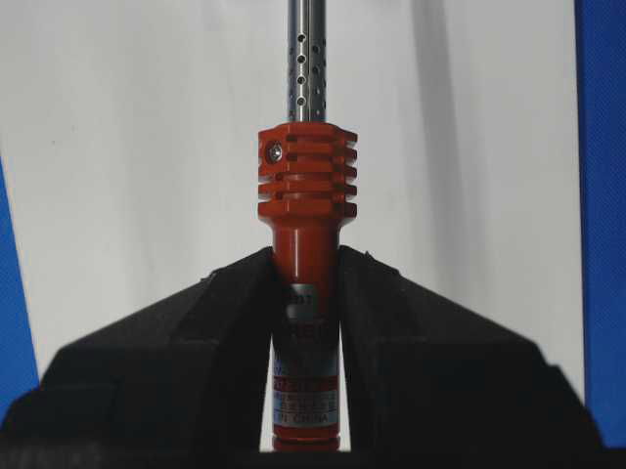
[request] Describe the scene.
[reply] A tool with a red-orange handle and a perforated metal tube is held upright in the frame between dark gripper fingers. Behind it is a plain white or pale grey surface, with blue areas at the left and right edges.
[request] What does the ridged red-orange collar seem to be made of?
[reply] It seems to be made of hard plastic.
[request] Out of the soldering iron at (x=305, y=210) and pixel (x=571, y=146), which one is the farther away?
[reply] Pixel (x=571, y=146).
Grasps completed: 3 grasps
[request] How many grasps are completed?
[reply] 3 grasps
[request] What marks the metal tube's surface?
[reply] Rows of small round holes
